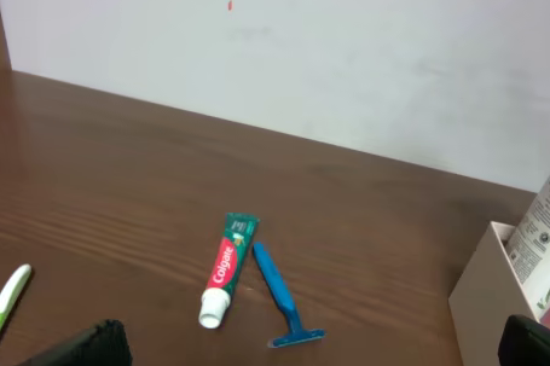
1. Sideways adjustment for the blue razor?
Left by 0.4 centimetres
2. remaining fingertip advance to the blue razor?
14.7 centimetres
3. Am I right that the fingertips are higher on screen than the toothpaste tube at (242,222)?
No
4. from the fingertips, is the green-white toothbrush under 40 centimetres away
Yes
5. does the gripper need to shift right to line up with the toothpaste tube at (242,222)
No
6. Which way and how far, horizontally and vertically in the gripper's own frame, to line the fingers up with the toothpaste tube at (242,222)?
Left by 6.3 centimetres / down by 12.0 centimetres
